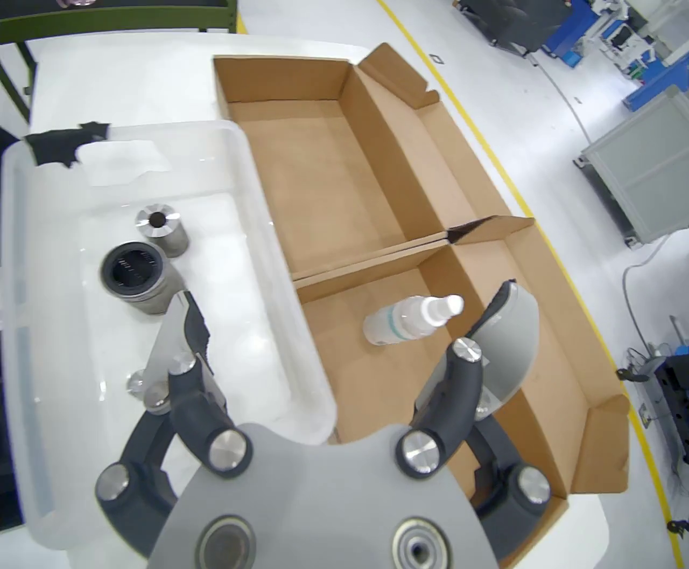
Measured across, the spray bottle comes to 4.1 centimeters.
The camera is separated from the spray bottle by 23.6 centimeters.
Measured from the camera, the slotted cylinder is 24.4 centimeters away.
